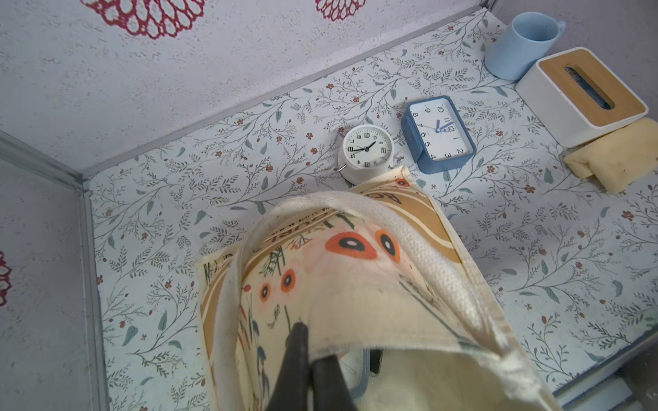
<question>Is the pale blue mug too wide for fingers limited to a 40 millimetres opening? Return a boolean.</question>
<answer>True</answer>
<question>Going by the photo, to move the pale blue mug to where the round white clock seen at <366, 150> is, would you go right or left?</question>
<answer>left</answer>
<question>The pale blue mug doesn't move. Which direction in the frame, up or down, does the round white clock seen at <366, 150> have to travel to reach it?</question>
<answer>up</answer>
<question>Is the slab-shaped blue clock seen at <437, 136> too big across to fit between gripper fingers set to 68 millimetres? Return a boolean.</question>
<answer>True</answer>
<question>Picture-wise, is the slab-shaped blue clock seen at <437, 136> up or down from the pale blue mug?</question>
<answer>down</answer>
